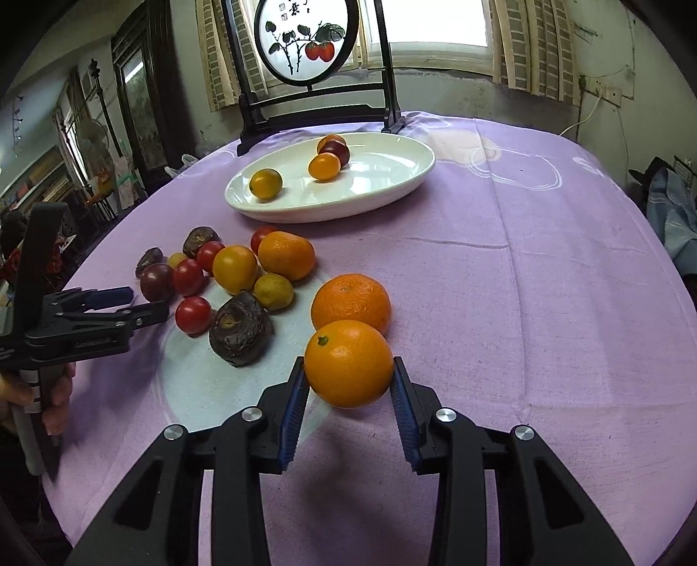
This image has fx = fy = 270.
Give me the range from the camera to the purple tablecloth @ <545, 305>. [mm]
154mm
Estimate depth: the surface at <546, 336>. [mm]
138mm
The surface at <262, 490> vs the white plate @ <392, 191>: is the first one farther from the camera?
No
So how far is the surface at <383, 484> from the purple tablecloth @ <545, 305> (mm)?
156mm
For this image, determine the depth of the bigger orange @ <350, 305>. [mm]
139mm
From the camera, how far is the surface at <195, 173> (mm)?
461mm
